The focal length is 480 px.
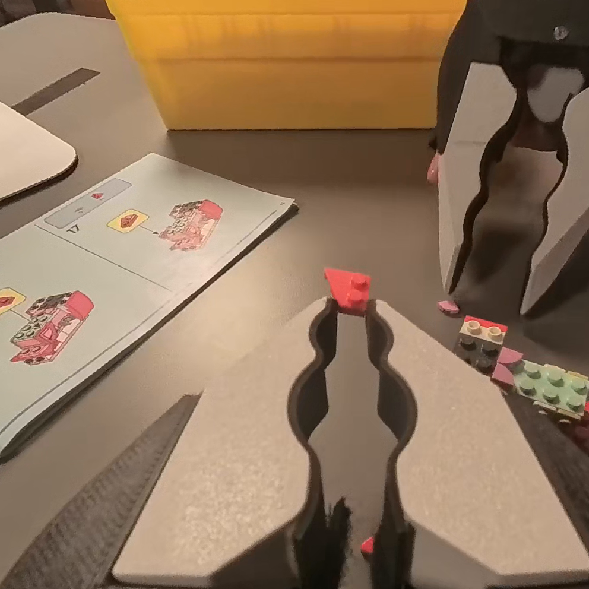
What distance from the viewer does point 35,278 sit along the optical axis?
275 mm

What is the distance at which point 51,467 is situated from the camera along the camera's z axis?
0.631 ft

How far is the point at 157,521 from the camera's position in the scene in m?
0.070

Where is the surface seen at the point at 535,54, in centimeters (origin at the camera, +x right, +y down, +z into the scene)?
(10.7, -10.3, 21.1)

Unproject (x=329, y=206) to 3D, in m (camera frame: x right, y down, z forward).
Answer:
(0.025, -0.051, 0.303)

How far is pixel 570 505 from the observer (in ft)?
0.212

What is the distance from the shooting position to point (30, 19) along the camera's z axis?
0.608 meters

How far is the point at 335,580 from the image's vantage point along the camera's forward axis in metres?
0.147

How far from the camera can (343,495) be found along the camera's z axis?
168mm

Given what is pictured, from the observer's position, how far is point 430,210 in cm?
29.1

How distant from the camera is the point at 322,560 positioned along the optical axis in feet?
0.493

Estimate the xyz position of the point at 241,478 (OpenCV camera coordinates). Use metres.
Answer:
(-0.008, 0.030, 0.076)
